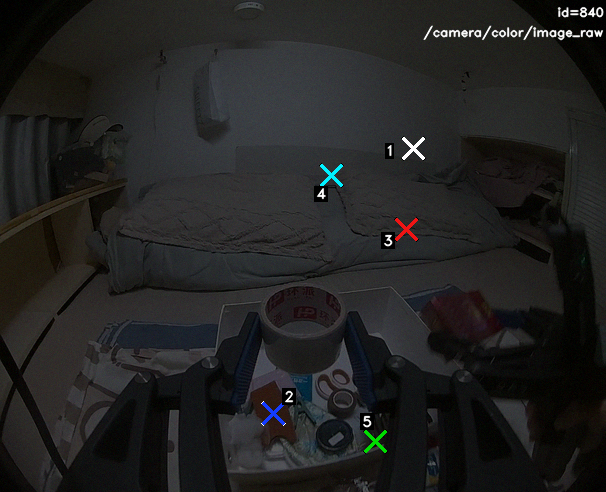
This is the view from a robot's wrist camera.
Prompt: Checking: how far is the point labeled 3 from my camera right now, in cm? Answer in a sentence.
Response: The depth is 81.5 centimetres.

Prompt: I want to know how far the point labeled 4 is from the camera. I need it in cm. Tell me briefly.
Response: About 102.3 centimetres from the camera.

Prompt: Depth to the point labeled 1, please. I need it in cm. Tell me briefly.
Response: Somewhere near 110.8 centimetres.

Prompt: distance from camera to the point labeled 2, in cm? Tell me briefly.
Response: Looks like 26.7 centimetres.

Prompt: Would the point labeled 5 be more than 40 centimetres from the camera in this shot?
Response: No.

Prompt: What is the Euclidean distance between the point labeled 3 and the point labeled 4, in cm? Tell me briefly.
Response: ~43.0 centimetres

